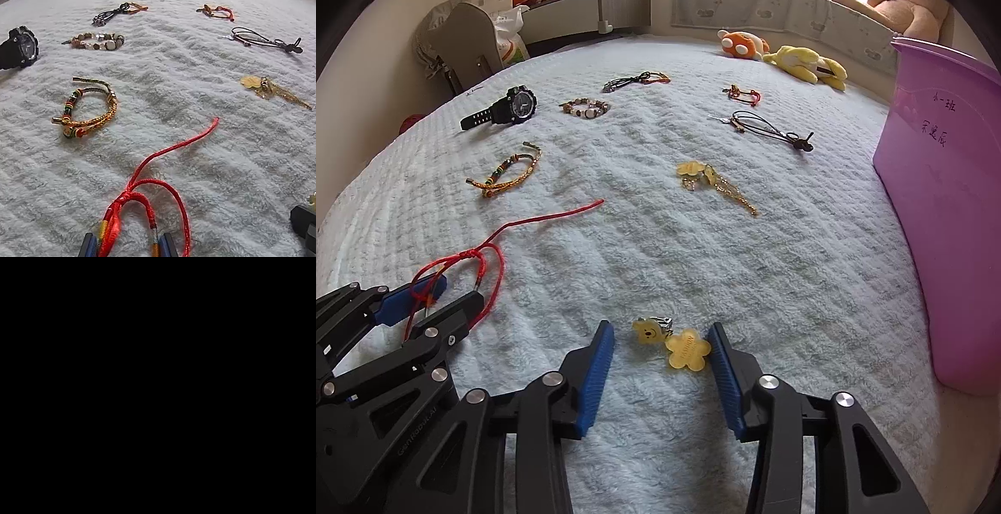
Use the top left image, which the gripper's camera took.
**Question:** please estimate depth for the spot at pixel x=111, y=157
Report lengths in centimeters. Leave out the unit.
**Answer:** 15

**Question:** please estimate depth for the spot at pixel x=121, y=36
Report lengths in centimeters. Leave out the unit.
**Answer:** 30

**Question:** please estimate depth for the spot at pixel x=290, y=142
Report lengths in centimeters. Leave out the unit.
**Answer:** 17

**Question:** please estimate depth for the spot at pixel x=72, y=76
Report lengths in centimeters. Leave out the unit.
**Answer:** 23

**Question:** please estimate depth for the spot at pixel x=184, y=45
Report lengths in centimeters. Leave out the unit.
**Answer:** 28

